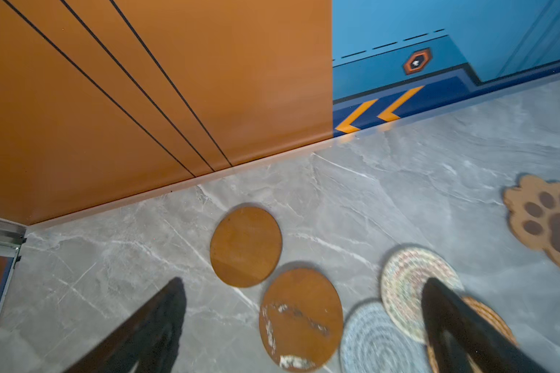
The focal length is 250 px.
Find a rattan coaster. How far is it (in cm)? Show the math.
Position in the image: (413, 264)
Edges: (393, 321), (438, 256)
Apparent size = √((438 - 393)² + (321 - 256)²) = 79 px
Physical size ≈ 10.1 cm
Depth = focal length · physical size / apparent size = 250 · 10.1 / 79 = 32.0 cm
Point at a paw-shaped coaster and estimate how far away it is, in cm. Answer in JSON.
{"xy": [554, 226], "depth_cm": 33.9}
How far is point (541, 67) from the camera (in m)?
0.47
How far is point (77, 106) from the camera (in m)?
0.29
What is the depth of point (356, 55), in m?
0.33
